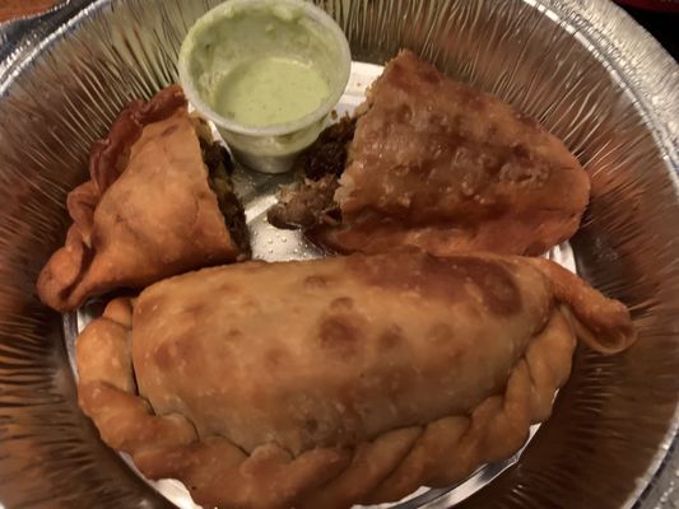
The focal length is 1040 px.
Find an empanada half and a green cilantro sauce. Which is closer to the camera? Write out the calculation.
Empanada half: pixel (147, 208), depth ≈ 34.0 cm
Green cilantro sauce: pixel (270, 92), depth ≈ 37.4 cm
Comparison: 34.0 < 37.4
Closer: empanada half
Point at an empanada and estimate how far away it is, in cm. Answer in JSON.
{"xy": [437, 173], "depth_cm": 35.4}
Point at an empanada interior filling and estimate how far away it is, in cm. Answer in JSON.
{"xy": [223, 185], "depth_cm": 37.2}
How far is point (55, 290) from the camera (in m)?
0.35
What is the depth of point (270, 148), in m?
0.37
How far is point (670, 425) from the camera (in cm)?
32.3
